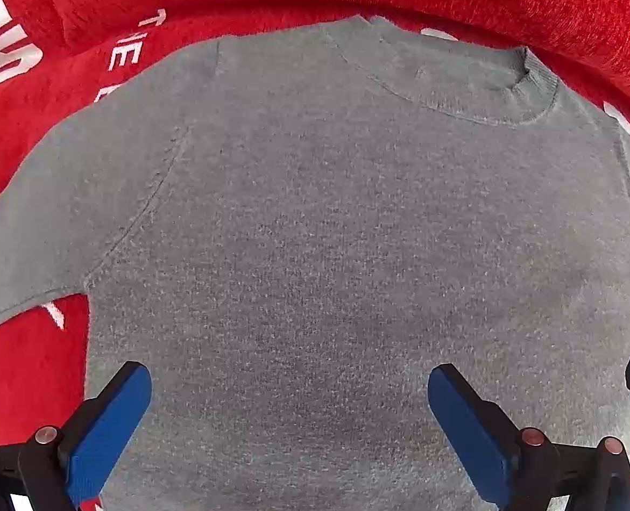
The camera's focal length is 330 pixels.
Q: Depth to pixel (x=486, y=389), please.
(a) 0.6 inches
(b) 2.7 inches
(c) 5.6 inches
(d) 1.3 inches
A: (c) 5.6 inches
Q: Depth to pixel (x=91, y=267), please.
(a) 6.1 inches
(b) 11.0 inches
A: (a) 6.1 inches
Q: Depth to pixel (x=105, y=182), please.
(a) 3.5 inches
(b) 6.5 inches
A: (b) 6.5 inches
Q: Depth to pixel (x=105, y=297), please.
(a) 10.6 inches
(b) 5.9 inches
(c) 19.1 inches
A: (b) 5.9 inches
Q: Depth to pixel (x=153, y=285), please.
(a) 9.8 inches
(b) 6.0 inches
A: (b) 6.0 inches
